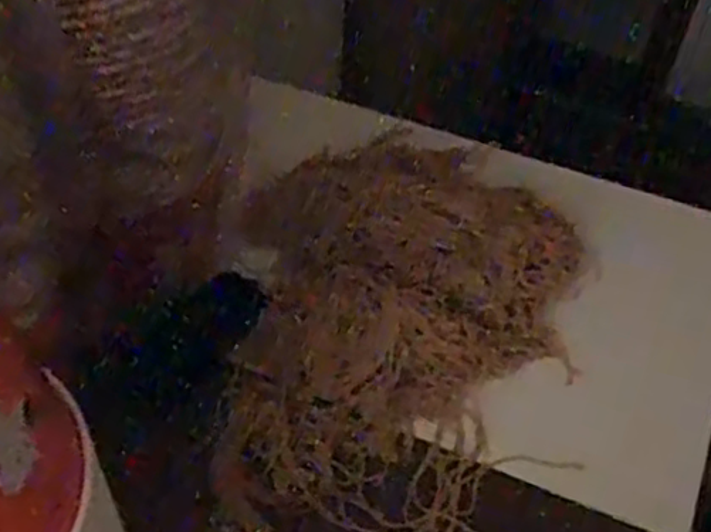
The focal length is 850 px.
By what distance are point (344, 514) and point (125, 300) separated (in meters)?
0.225

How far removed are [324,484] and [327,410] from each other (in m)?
0.052

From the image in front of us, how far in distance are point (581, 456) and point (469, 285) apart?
150mm

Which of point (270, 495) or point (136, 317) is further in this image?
point (136, 317)

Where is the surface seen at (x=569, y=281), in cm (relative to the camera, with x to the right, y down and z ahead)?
(17.7, 1.3, 70.0)

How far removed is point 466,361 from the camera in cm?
62.3

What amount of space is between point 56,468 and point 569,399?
1.431ft

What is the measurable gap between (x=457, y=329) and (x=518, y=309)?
0.243ft

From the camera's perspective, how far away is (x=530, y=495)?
0.588 metres

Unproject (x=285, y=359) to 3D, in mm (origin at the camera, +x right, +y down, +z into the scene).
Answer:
(-51, 68, 616)

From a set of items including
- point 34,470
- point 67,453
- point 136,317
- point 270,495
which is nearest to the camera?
point 34,470

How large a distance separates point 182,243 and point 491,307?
0.804 feet

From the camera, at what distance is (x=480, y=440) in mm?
611

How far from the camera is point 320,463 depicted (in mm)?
583

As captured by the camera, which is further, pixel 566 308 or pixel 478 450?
pixel 566 308

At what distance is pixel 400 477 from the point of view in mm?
590

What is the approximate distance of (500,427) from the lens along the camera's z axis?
0.619 metres

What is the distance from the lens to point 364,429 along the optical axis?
603mm

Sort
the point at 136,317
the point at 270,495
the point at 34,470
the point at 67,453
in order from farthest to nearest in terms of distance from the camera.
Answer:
the point at 136,317 > the point at 270,495 > the point at 67,453 > the point at 34,470

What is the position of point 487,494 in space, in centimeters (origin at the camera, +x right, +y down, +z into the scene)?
(9.1, 15.8, 58.4)

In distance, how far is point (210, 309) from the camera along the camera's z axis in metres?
0.651

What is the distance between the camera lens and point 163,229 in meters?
0.649

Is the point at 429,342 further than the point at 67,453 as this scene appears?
Yes
